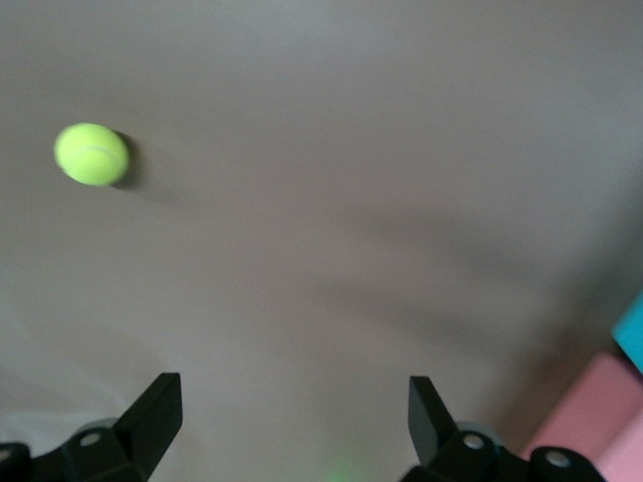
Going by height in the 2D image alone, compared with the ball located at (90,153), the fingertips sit lower.
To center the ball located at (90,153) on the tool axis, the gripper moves 22.2 centimeters to the left and 12.3 centimeters up.
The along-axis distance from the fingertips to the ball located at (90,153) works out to 24.3 centimeters.
